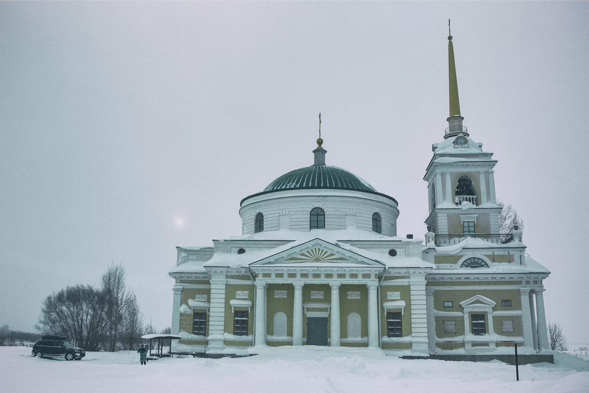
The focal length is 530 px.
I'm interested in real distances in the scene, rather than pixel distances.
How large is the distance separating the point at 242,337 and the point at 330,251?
6.81 metres

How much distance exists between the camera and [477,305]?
3080 centimetres

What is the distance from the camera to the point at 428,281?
31.3 m

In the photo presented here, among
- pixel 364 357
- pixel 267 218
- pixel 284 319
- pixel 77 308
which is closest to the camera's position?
pixel 364 357

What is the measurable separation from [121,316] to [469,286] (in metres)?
32.7

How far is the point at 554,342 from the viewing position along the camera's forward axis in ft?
160

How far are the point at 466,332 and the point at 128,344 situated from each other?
32.8 m

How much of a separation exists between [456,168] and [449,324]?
398 inches

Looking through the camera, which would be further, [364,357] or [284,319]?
[284,319]

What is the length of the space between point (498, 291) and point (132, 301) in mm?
35615

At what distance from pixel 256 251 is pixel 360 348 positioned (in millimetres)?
8531

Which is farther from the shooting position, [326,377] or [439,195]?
[439,195]

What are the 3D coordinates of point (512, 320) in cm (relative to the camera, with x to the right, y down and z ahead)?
(1268, 721, 3064)

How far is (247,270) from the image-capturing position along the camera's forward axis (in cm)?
2955

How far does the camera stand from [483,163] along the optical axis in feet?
112

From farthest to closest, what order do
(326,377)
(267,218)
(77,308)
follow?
(77,308), (267,218), (326,377)

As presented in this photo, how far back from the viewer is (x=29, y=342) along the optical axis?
60.2m

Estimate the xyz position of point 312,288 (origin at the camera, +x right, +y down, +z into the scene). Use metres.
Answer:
(1.03, 5.19, 29.61)

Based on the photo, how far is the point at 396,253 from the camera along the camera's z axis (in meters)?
30.5

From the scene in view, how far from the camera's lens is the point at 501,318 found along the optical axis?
30688 mm

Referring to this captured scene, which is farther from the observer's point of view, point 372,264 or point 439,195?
point 439,195

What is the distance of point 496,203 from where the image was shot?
3397cm

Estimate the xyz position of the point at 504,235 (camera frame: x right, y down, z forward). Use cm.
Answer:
(1308, 244, 3281)
